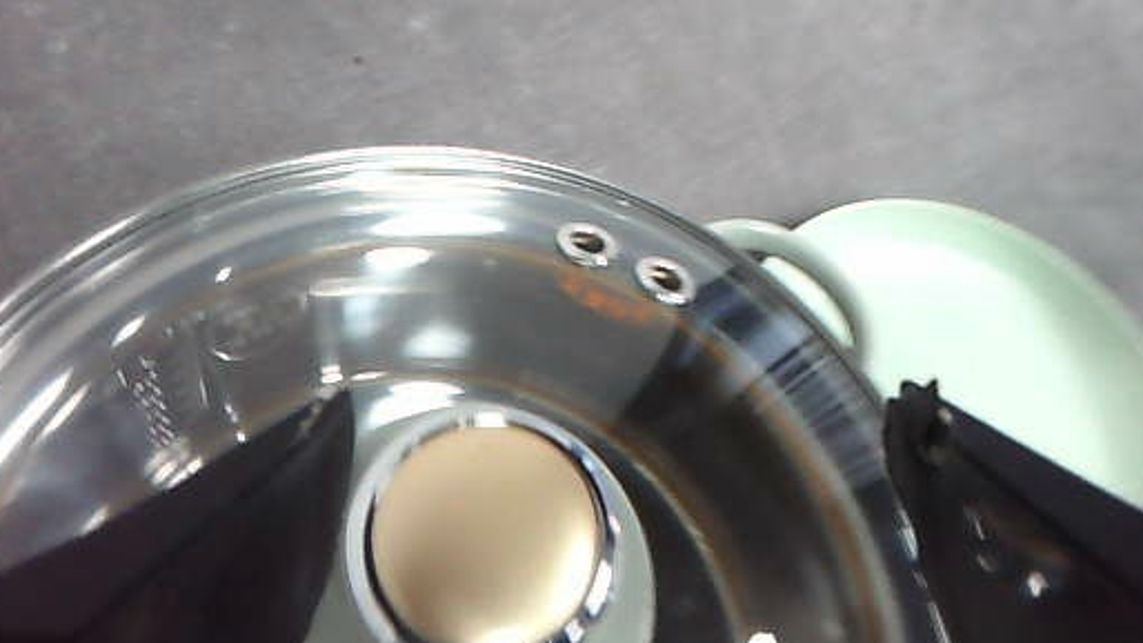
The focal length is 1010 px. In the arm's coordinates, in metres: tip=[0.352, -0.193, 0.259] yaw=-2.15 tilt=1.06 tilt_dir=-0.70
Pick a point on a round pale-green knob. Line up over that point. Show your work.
Round pale-green knob: pixel (485, 543)
Going straight down, the gripper lands at: (561, 561)
Error right in the picture: about -0.013 m
Error up in the picture: about 0.002 m
Picture right, in the arm's axes = (cos(yaw), sin(yaw)) = (cos(-2.15), sin(-2.15)) = (-0.547, -0.837)
Picture up, in the arm's axes = (-sin(yaw), cos(yaw)) = (0.837, -0.547)
Move = error right * picture right + error up * picture up = -0.013 * (-0.547, -0.837) + 0.002 * (0.837, -0.547) = (0.009, 0.010) m
New position = tip + move = (0.352, -0.193) + (0.009, 0.010) = (0.361, -0.183) m
Length of the move = sqrt(0.009^2 + 0.010^2) = 0.013 m
Lined up already (within 0.02 m)? 0.013 < 0.02, so yes
